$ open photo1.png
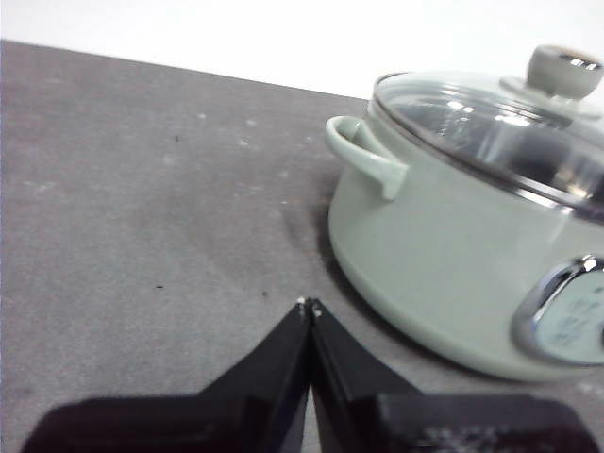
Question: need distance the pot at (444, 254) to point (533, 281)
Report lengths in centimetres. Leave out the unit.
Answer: 4.8

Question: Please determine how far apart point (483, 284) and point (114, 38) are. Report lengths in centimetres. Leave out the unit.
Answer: 66.9

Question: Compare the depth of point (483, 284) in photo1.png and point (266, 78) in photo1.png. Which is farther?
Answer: point (266, 78) in photo1.png

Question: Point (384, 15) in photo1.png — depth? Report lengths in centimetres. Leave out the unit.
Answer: 72.9

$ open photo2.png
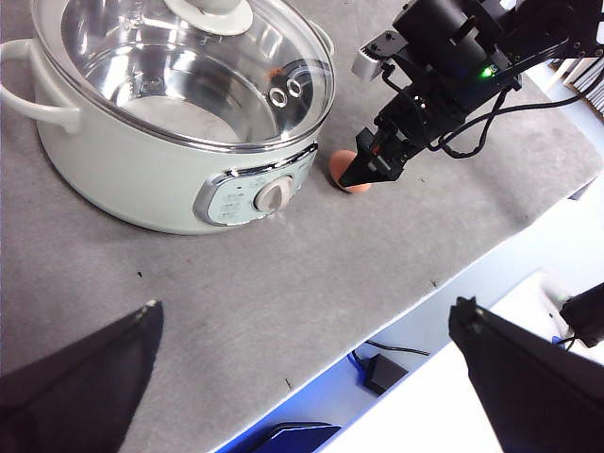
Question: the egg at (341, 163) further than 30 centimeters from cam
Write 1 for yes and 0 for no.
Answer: 1

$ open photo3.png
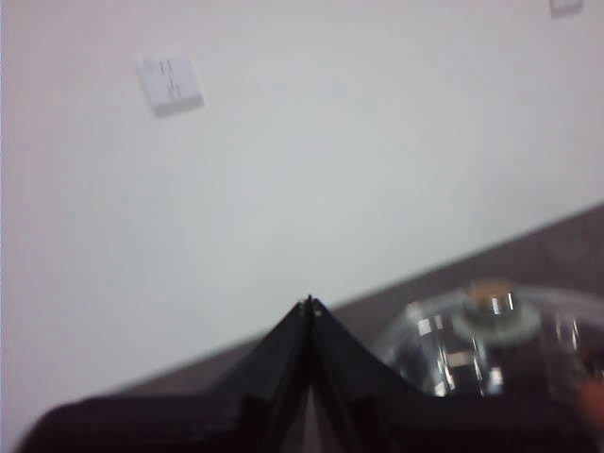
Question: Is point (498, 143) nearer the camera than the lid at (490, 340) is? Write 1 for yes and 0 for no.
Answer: 0

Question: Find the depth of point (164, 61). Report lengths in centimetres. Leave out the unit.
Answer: 70.7

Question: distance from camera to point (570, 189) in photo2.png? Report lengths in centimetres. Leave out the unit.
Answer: 76.6

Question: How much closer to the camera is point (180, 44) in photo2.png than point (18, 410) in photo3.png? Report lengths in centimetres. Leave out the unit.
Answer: 31.4

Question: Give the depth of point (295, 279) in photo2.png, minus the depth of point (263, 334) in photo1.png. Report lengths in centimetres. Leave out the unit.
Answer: 14.6

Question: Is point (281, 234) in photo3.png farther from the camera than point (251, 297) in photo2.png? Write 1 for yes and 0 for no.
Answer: 1

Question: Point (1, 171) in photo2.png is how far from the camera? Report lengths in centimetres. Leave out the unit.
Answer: 37.1

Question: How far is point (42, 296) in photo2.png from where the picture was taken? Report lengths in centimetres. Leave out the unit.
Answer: 33.2

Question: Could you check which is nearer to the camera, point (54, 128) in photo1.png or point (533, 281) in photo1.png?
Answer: point (533, 281) in photo1.png

